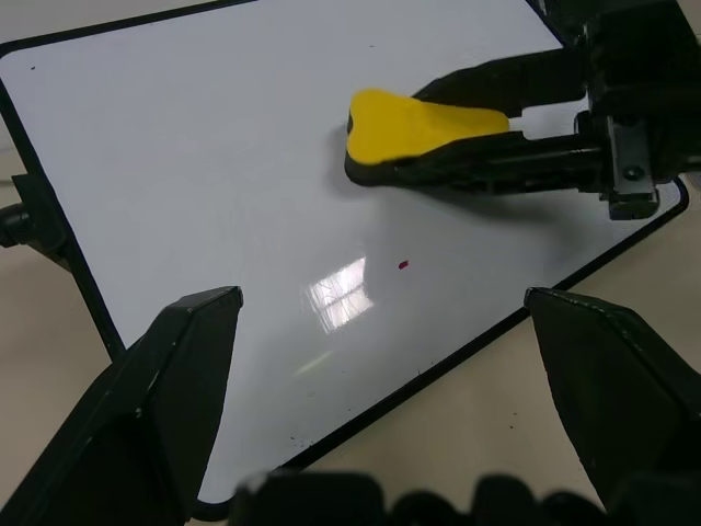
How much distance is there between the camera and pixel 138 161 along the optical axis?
0.531 ft

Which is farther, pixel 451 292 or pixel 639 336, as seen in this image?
pixel 451 292

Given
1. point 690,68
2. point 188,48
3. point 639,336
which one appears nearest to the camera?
point 639,336

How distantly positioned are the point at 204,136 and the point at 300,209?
0.049 meters

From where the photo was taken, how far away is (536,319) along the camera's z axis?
4.06 inches

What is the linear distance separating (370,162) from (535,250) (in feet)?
0.278

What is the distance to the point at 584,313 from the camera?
0.080 meters

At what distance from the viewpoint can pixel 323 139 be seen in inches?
7.38

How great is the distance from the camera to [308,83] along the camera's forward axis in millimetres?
196

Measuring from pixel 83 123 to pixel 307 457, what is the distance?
148 millimetres

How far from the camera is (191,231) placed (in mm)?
156

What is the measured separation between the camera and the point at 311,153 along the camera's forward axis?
183mm

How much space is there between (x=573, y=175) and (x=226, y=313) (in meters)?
0.136

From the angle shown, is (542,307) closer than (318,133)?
Yes

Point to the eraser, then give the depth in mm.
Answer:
[412, 126], 168 mm

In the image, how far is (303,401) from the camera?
0.144m

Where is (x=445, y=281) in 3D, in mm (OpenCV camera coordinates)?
(39, 6, 175)

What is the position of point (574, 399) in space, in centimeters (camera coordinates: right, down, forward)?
(4.4, 2.6, 8.2)
